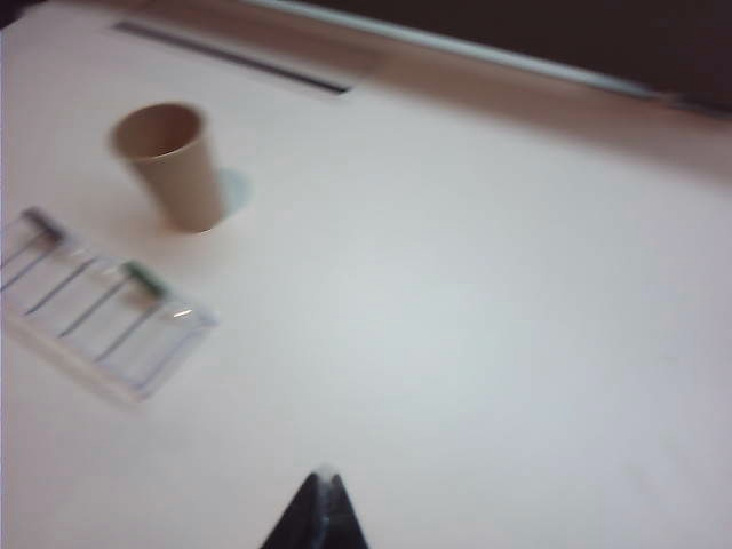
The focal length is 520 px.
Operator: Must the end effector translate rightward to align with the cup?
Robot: no
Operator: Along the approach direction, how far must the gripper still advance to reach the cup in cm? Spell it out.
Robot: thirty-seven centimetres
